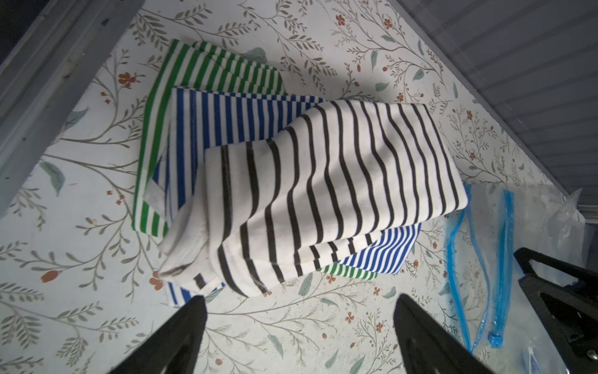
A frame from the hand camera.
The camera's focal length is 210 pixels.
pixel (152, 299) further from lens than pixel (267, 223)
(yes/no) Yes
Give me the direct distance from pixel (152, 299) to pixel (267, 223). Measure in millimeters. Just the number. 148
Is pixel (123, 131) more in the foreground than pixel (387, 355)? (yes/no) Yes
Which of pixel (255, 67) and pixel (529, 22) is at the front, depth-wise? pixel (255, 67)
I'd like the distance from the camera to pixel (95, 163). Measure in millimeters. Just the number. 186
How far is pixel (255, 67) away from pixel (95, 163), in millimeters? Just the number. 173
